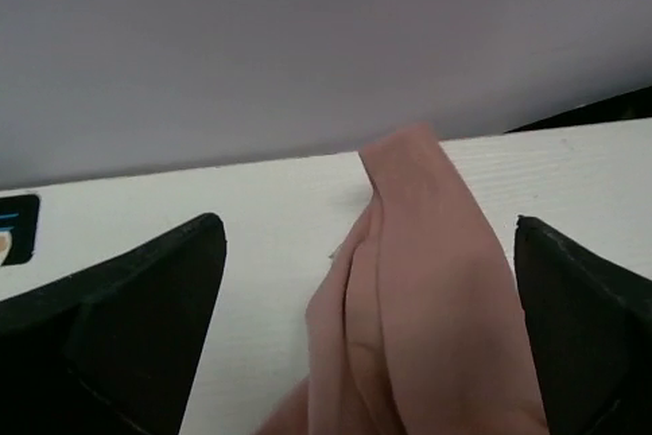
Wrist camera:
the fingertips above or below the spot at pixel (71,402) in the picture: above
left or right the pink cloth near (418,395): right
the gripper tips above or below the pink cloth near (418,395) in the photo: above
